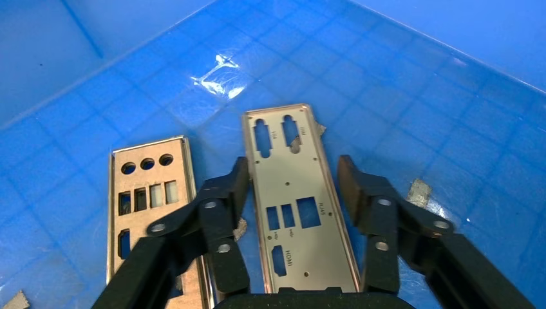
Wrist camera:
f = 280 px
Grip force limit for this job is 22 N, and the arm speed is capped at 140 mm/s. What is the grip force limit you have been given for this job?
The grip force limit is 22 N.
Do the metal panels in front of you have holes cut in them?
Yes, the metal panels have several holes cut in them.
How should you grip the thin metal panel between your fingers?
Gently, by its long edges
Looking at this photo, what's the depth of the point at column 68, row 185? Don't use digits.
one hundred sixty-six millimetres
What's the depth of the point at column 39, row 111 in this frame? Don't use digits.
one hundred ninety-two millimetres
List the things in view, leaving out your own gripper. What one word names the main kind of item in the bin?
Panels
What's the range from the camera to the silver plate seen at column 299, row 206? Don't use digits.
one hundred sixty-four millimetres
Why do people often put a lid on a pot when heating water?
A lid keeps heat in so the water boils faster.
